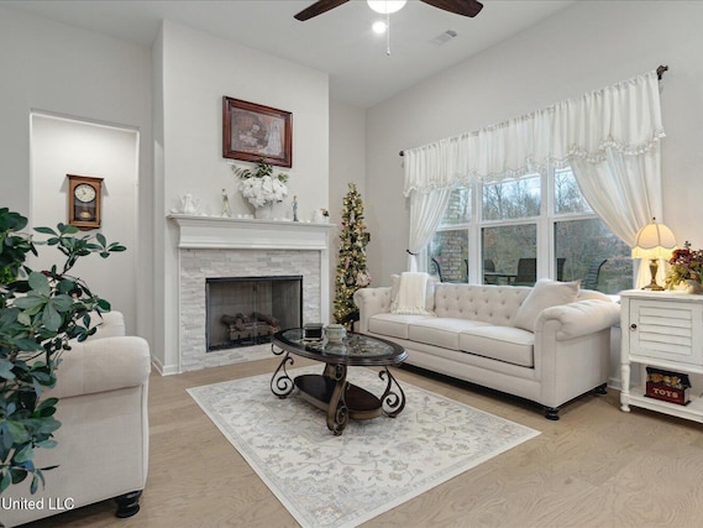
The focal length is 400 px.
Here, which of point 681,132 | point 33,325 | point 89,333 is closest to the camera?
point 33,325

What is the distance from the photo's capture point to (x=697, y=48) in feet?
9.82

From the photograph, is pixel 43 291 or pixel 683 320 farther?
pixel 683 320

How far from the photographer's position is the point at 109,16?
3.97 metres

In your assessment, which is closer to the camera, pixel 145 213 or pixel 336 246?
pixel 145 213

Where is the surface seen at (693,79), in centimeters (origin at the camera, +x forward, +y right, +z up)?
(301, 263, 141)

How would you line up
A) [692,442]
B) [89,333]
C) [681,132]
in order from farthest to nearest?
[681,132]
[692,442]
[89,333]

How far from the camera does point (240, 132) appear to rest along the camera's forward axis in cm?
452

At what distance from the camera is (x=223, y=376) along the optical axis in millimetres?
3894

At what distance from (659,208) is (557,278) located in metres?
1.13

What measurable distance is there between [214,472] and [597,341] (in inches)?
115

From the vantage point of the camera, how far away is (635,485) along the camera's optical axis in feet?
6.45

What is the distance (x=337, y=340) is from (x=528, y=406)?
1.57 meters

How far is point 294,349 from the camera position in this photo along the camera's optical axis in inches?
110

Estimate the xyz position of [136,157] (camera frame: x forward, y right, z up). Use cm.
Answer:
(495, -264, 130)

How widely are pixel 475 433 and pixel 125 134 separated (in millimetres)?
5530

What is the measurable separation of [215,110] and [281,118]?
0.77 metres

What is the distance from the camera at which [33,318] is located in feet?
4.04

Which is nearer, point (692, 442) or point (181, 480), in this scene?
point (181, 480)

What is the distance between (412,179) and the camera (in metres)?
5.41

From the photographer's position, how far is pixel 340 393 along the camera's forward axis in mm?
2549

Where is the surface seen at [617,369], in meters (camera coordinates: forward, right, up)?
(3.42, 2.31, -0.92)

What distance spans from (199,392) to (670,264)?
383 cm
